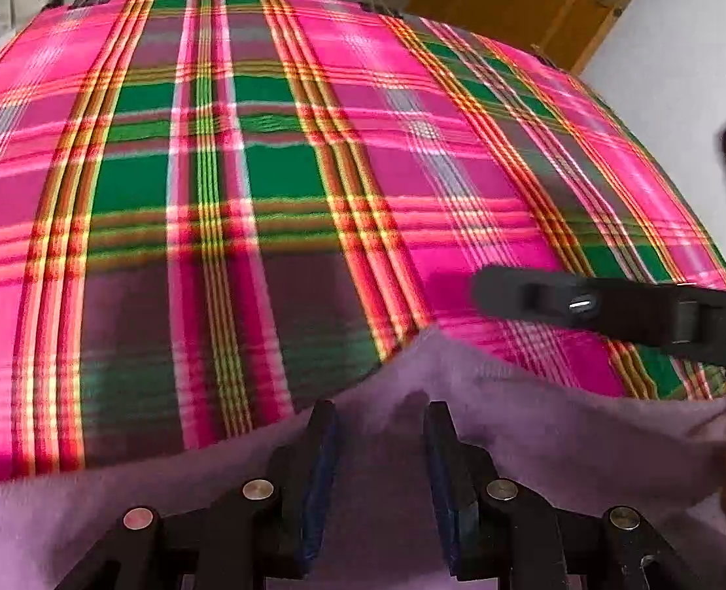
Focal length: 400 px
Would you say the spot at 415,80 lies more than 200 millimeters from where the camera is?
a. Yes
b. No
-> a
At what distance from the camera does the spot at 95,29 appear?
a. 238 millimeters
b. 524 millimeters
-> a
From this vantage point, how far off is the spot at 292,424?
a. 547 millimeters
b. 255 millimeters
c. 119 millimeters
-> c
Between the spot at 280,471 and the spot at 380,217, what's closest to the camera?
a. the spot at 280,471
b. the spot at 380,217
-> a
is the camera less than 400 millimeters away from the spot at 158,183
a. Yes
b. No
-> a
Estimate the camera's range to the spot at 719,231.
a. 732 millimeters
b. 414 millimeters
-> a
